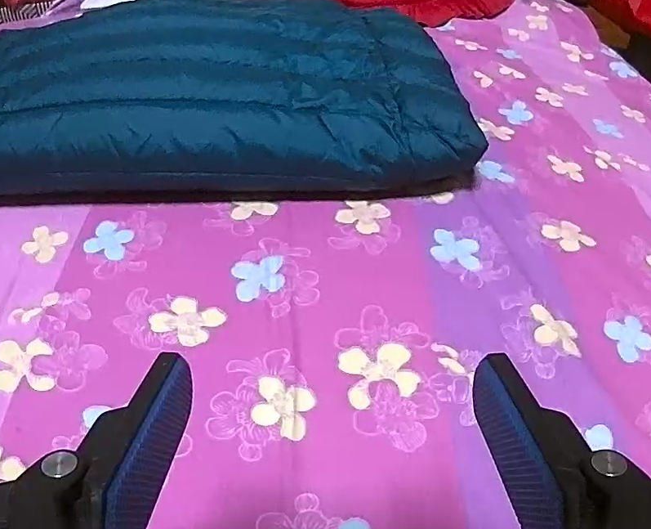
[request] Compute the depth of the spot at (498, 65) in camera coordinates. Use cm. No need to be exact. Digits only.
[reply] 59
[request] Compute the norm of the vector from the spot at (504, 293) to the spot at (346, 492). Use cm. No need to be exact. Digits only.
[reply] 17
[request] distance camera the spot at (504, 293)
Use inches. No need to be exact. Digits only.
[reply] 13
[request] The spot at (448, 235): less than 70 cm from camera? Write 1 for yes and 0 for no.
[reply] 1
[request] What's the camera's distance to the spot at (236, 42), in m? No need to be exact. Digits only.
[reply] 0.40
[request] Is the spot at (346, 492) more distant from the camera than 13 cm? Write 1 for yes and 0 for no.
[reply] 1
